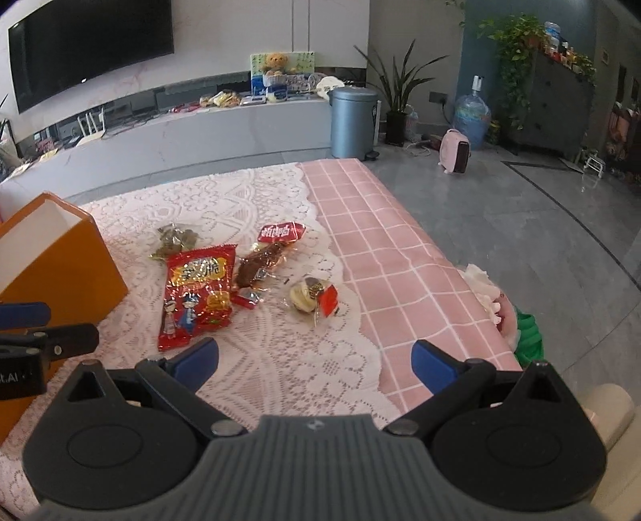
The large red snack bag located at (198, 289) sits 11.2 inches from the camera.
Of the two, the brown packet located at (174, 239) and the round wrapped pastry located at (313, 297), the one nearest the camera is the round wrapped pastry.
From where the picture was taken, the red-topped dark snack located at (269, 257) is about 13.3 inches away.
